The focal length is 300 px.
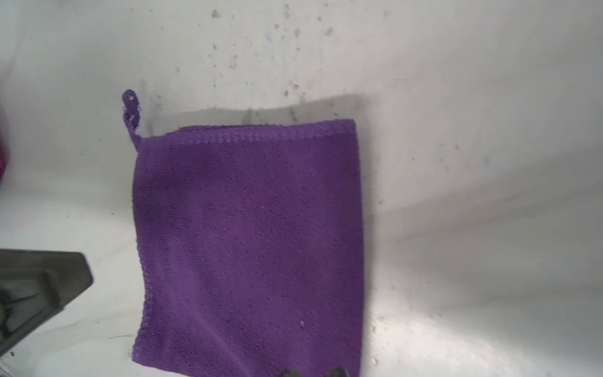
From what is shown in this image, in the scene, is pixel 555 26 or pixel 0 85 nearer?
pixel 555 26

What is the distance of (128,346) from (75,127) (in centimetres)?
16.9

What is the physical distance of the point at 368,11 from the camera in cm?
13.2

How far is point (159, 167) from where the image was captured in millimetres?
171

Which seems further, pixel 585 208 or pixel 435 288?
pixel 435 288

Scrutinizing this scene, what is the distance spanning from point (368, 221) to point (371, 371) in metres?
0.070

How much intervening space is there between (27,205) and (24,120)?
7.5 cm

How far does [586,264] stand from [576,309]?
0.016 metres

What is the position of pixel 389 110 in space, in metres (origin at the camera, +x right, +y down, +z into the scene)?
(0.038, -0.031, 0.129)

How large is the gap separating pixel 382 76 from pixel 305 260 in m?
0.085

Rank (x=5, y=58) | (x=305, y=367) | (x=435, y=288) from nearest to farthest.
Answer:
(x=435, y=288), (x=305, y=367), (x=5, y=58)

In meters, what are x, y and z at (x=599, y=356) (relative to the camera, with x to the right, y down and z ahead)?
(0.106, 0.056, 0.095)

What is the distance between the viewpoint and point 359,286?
0.134 m

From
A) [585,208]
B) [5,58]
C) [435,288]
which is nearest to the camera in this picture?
[585,208]

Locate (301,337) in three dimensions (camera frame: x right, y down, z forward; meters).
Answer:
(0.000, 0.071, 0.145)

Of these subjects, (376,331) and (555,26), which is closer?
(555,26)

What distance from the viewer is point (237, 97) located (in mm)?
168

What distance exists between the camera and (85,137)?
0.805 ft

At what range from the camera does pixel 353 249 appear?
134mm

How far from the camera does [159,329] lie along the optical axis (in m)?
0.188

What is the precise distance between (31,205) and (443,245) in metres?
0.366

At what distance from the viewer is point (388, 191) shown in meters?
0.130

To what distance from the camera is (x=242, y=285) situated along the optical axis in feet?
0.505
